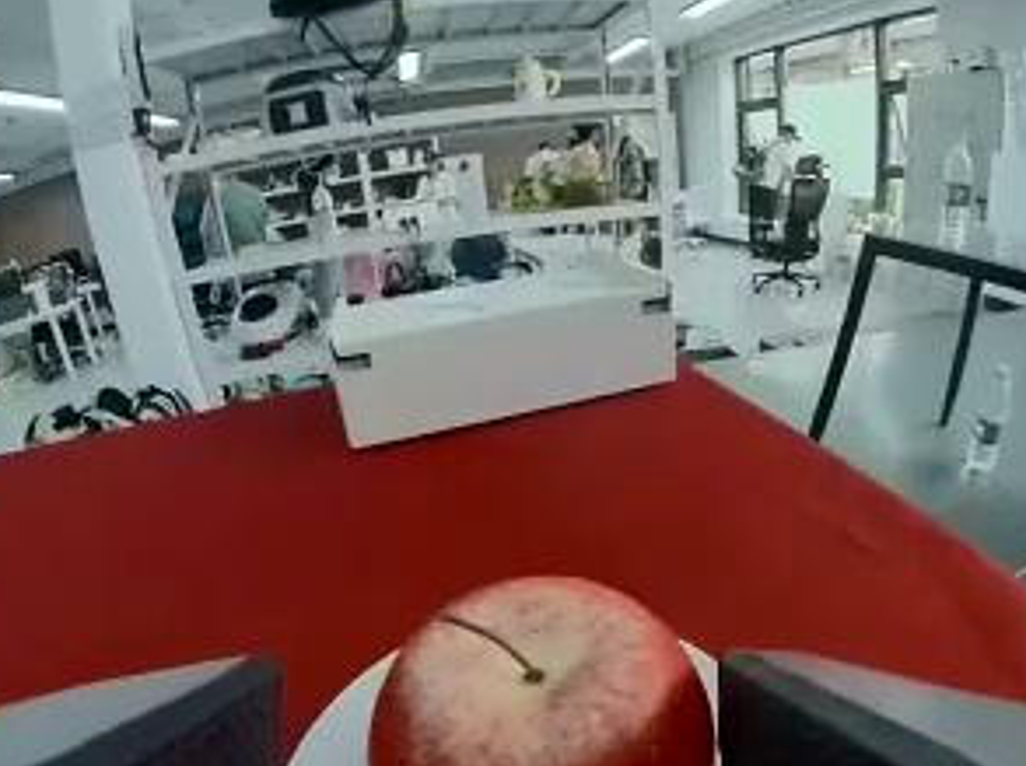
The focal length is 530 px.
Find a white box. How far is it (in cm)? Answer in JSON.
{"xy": [460, 355], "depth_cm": 35.3}
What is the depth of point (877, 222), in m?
4.658
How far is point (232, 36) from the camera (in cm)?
154.3
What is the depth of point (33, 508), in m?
0.328
